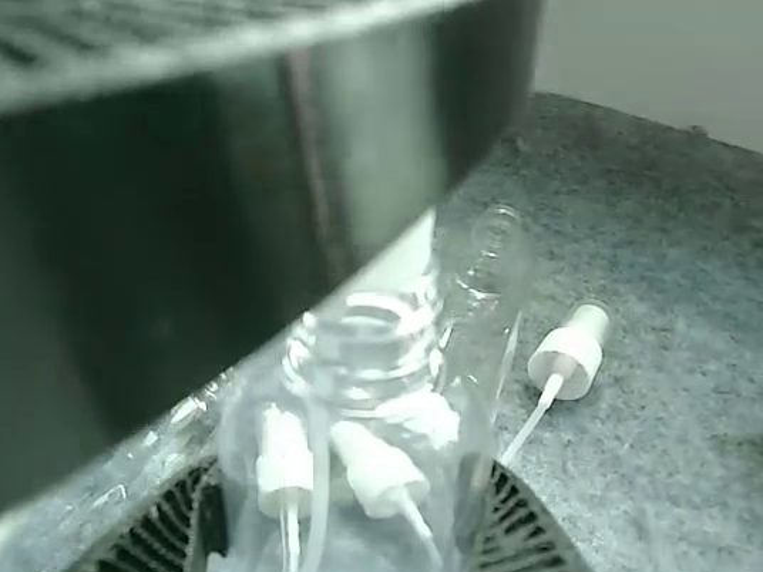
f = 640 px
the bottle at pixel x=486, y=271 distance from lens (millimetres) ... 290
the bottle at pixel x=486, y=271 measured width (millimetres) ... 32
